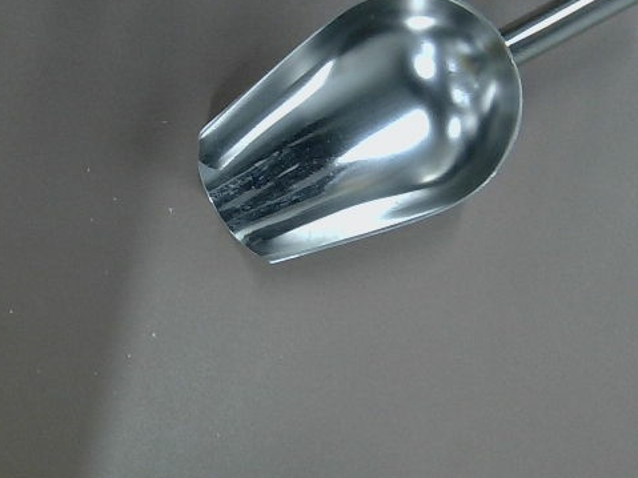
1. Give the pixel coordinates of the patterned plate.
not visible
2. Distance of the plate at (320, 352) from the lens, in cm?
not in frame
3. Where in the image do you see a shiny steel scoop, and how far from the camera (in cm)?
(369, 124), 28.0 centimeters
